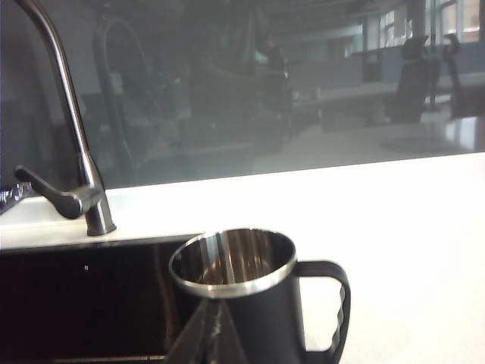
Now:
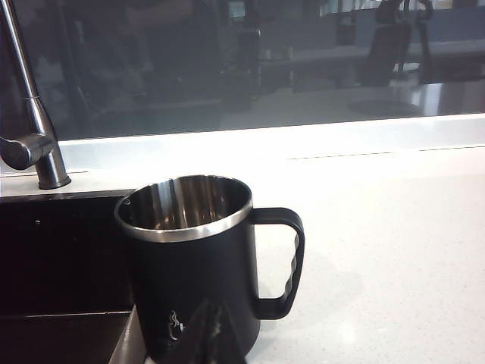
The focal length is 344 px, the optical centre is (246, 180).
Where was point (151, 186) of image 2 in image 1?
[199, 240]
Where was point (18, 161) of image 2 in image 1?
[71, 212]
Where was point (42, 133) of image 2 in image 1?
[92, 185]
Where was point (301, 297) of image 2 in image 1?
[349, 347]
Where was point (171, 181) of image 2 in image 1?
[218, 235]
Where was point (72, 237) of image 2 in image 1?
[118, 283]
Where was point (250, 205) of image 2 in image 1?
[294, 259]
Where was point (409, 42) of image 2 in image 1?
[438, 76]
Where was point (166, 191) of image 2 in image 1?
[213, 245]
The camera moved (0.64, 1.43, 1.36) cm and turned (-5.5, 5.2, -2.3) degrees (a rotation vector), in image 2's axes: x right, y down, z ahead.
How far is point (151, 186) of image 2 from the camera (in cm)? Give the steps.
Same point in image 1: (199, 240)
Lens distortion: small
With the camera's turn undone = (199, 240) rotated by (5.5, -5.2, 2.3) degrees = (166, 205)
Parallax in y = 205 − 186 = 19 px
Pixels from centre = 205 − 180 = 25 px
Depth = (focal length × move down − pixels from centre × move ahead) / parallax = (344 × 1.43 − 25 × 1.36) / 19 = (491.92 − 34) / 19 = 457.92 / 19 = 24.1 cm
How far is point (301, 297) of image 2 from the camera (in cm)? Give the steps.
Same point in image 1: (349, 347)
Lens distortion: small
With the camera's turn undone = (349, 347) rotated by (5.5, -5.2, 2.3) degrees = (307, 308)
Parallax in y = 308 − 297 = 11 px
Pixels from centre = 308 − 180 = 128 px
Depth = (focal length × move down − pixels from centre × move ahead) / parallax = (344 × 1.43 − 128 × 1.36) / 11 = (491.92 − 174.08) / 11 = 317.84 / 11 = 28.9 cm
